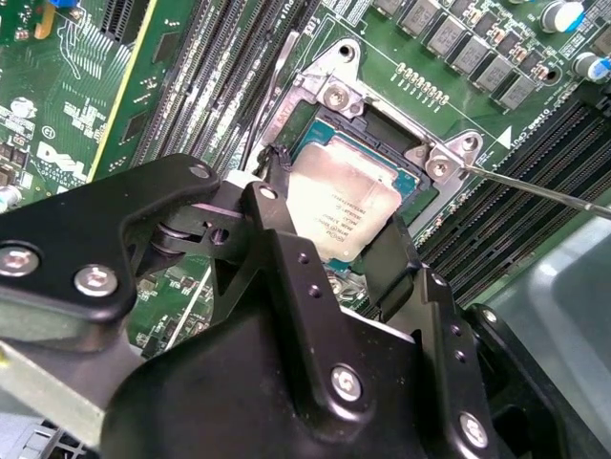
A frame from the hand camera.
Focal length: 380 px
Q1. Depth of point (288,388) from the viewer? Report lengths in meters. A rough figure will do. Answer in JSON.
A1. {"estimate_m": 0.06}

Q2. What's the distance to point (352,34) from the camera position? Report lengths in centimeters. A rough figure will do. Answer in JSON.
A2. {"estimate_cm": 12}

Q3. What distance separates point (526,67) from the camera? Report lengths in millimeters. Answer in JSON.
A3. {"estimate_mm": 125}

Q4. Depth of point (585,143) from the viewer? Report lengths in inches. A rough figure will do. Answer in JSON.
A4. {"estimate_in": 5}

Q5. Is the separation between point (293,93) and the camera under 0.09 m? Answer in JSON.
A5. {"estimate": false}

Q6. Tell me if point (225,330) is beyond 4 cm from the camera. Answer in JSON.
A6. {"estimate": true}

